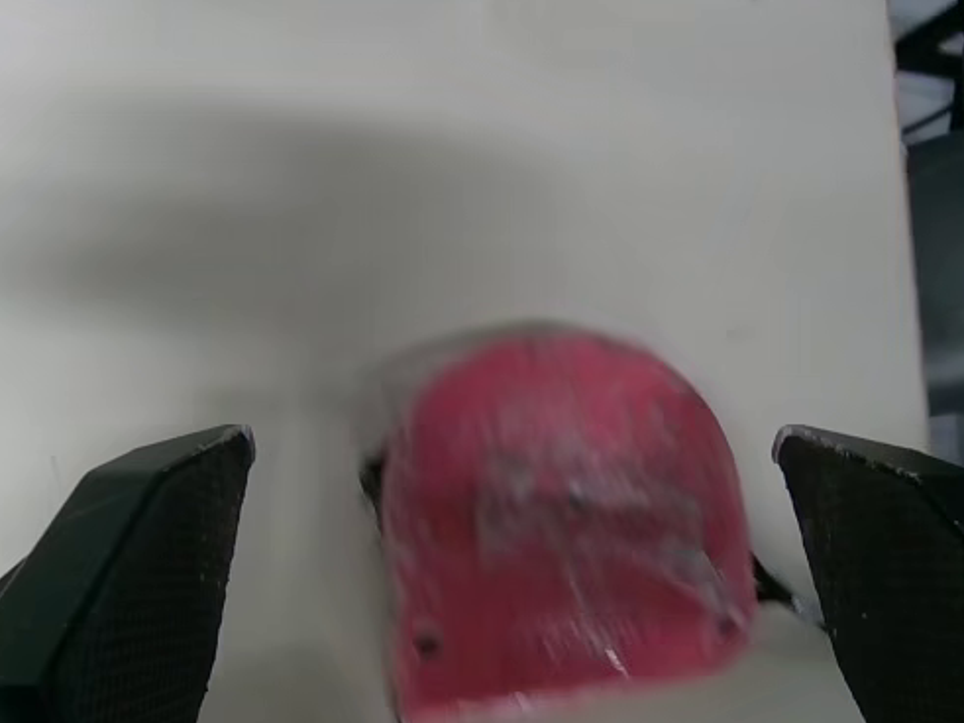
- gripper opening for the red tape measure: 5.2 cm.
